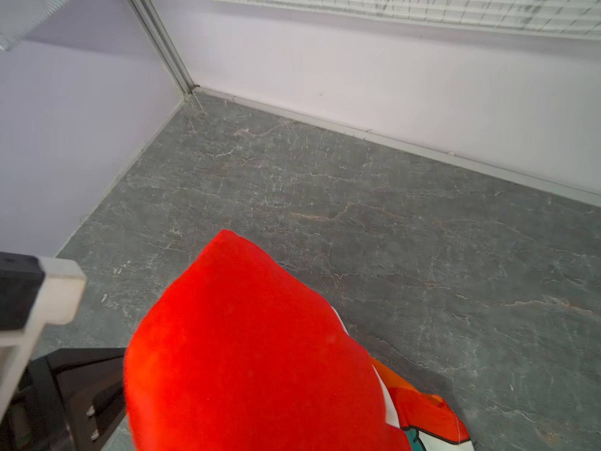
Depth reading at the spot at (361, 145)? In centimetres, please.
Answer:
~49.5 cm
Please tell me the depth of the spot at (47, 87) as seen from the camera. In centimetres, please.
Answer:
~42.9 cm
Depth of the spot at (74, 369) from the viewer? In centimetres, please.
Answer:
~16.7 cm
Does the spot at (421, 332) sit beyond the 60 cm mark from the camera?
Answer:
no
